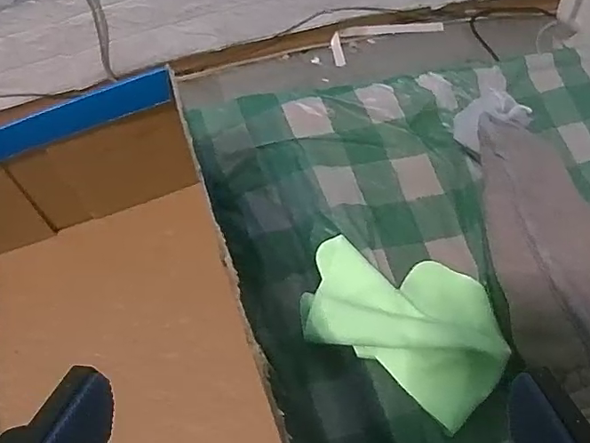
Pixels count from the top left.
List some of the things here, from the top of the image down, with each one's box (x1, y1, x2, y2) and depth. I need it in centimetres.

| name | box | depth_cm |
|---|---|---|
| crumpled white plastic bag | [452, 87, 532, 177] | 35.1 |
| light green cloth | [302, 236, 510, 435] | 29.1 |

